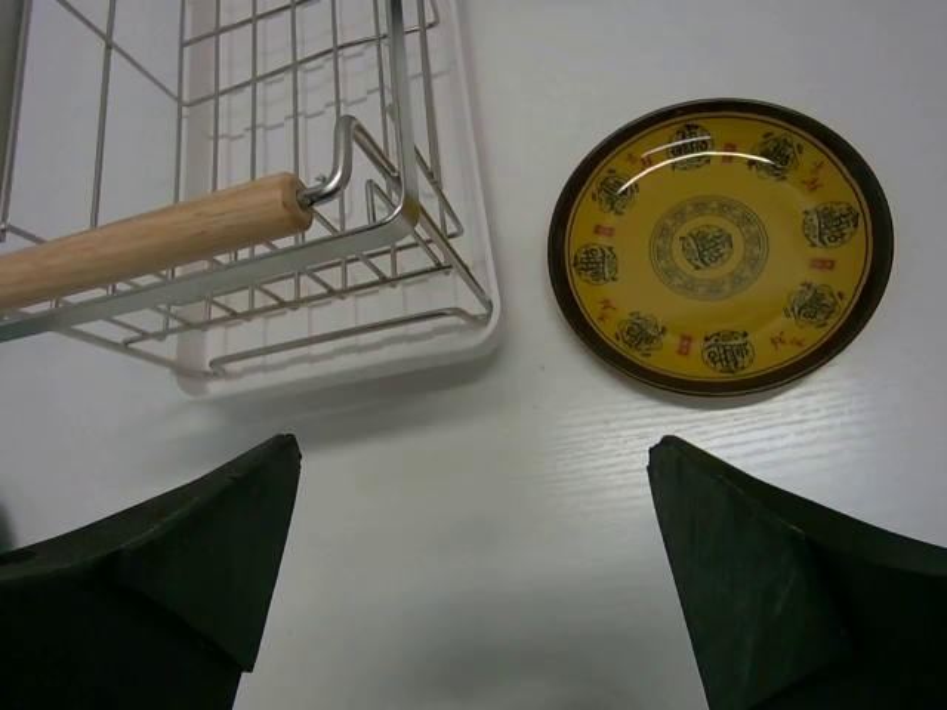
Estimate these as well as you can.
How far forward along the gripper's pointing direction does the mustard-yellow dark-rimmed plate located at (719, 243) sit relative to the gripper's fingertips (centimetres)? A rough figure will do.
14
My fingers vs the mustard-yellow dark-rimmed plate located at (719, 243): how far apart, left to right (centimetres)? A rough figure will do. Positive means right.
12
